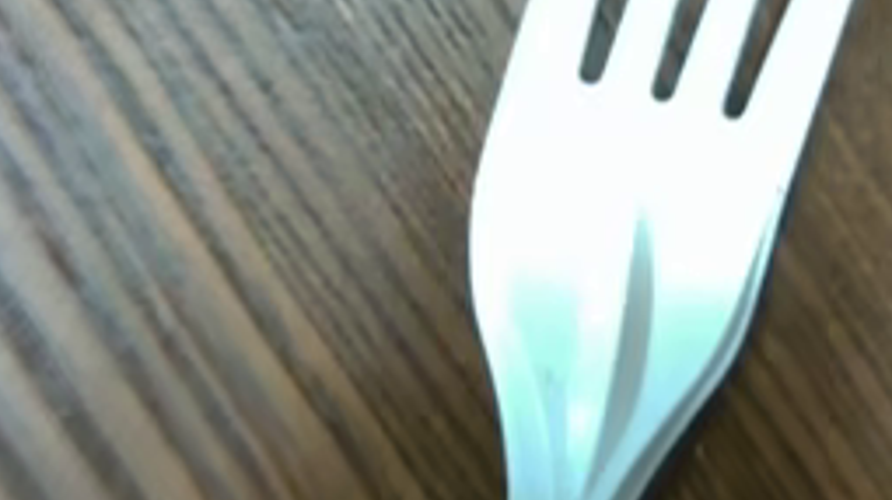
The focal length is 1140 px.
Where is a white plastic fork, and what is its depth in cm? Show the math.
Position in the image: (659, 232)
Endpoints: (468, 233), (747, 325)
Size in the image = √((747 − 468)² + (325 − 233)²) = 294 px
Physical size ≈ 2.7 cm
Distance = focal length × physical size ÷ size in the image = 1140 × 2.7 ÷ 294 = 10.5 cm
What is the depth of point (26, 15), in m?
0.10
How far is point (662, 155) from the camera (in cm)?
10.3
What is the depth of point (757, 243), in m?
0.10
